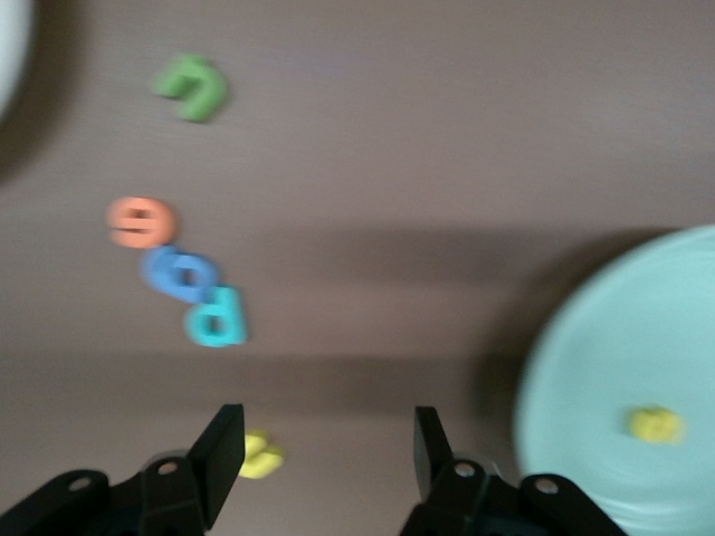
Q1. How far is it from the green plate at pixel <626, 356> over to the surface at <175, 280>? Answer in centimeters. No need to be exact. Answer in JSON.
A1. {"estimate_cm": 25}

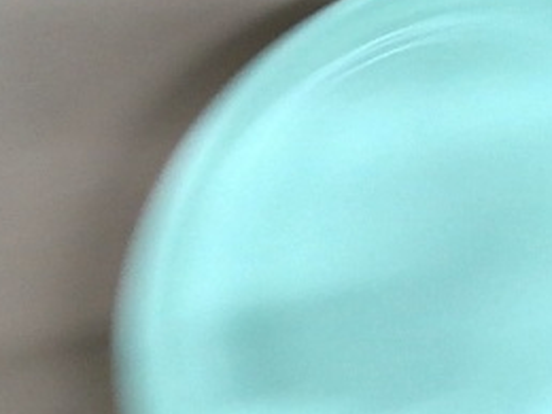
Q2. How far is it from the green plate at pixel <502, 268> over to the surface at <281, 255>? Answer in centimeters. No need to be exact. Answer in JSON.
A2. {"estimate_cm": 7}

